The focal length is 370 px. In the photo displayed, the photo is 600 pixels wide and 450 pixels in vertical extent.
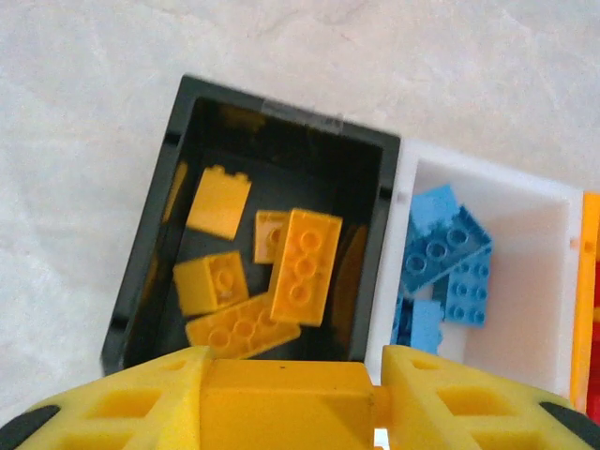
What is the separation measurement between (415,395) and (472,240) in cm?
19.8

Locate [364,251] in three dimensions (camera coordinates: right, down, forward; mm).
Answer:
(36, 13, 191)

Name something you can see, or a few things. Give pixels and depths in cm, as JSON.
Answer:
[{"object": "black bin", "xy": [155, 226], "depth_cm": 17.1}, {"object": "white bin", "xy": [530, 300], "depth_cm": 22.6}]

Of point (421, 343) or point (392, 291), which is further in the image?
point (421, 343)

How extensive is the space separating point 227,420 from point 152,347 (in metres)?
0.17

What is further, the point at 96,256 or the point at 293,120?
the point at 96,256

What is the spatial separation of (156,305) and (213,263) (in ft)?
0.13

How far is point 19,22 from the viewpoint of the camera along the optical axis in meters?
0.24

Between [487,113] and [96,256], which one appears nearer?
[96,256]

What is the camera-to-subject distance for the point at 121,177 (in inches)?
9.64

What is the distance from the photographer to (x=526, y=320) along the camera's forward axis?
0.22 m

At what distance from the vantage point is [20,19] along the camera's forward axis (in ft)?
0.81

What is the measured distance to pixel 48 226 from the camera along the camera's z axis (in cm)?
23.3

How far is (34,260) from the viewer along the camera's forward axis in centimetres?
22.9

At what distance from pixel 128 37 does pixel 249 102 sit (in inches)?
5.43

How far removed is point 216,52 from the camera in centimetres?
26.9

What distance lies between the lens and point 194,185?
24.3 centimetres

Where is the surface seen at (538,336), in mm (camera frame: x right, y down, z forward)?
(143, 64, 213)
